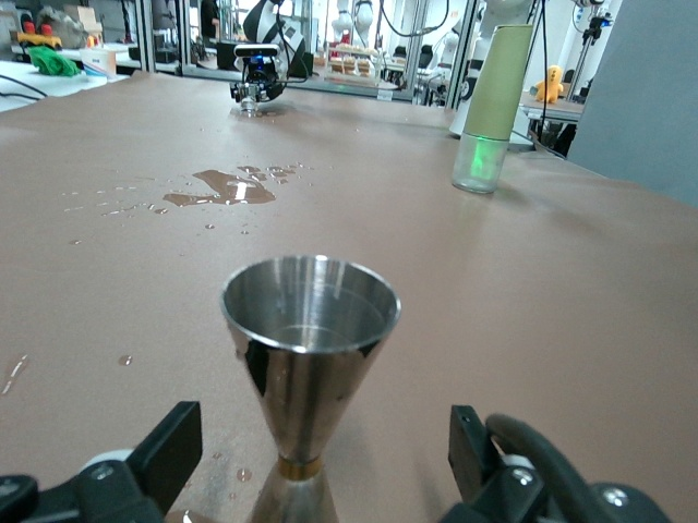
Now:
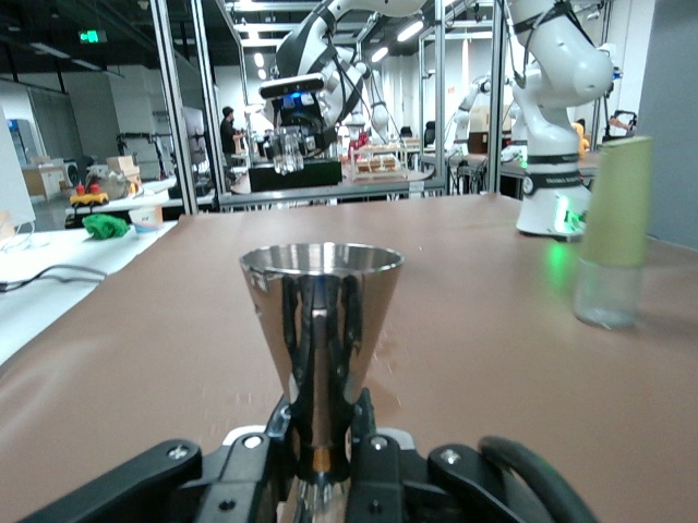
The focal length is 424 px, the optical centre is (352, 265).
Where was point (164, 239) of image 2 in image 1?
[113, 84]
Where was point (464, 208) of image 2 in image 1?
[416, 113]
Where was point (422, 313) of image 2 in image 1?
[327, 162]
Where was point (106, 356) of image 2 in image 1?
[34, 142]
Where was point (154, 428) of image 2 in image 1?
[67, 182]
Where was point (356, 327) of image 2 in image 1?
on the gripper
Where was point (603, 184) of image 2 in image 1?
[488, 64]
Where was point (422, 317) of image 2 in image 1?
[326, 164]
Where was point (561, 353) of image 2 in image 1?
[422, 197]
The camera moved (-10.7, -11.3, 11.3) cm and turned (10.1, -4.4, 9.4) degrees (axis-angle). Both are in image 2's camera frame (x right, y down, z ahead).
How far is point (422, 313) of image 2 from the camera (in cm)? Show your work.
In image 1: (327, 162)
Lens distortion: small
With the camera's turn undone = (327, 162) rotated by (-10.1, 4.4, -9.4) degrees = (350, 241)
Parallax in x = 350 - 422 = -72 px
Pixels from centre = 350 - 352 = -2 px
Depth = (focal length * move right - pixels from centre * move ahead) / parallax = (424 * (-10.7) - (-2) * 11.3) / (-72) = (-4536.8 - (-22.6)) / (-72) = -4514.2 / (-72) = 62.7 cm
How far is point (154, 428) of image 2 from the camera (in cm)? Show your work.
In image 1: (67, 182)
Lens distortion: small
With the camera's turn undone = (67, 182) rotated by (-10.1, 4.4, -9.4) degrees = (111, 302)
Parallax in y = 302 - 428 = -126 px
Pixels from centre = 302 - 265 = 37 px
Depth = (focal length * move down - pixels from centre * move ahead) / parallax = (424 * (-11.3) - 37 * 11.3) / (-126) = (-4791.2 - 418.1) / (-126) = -5209.3 / (-126) = 41.3 cm
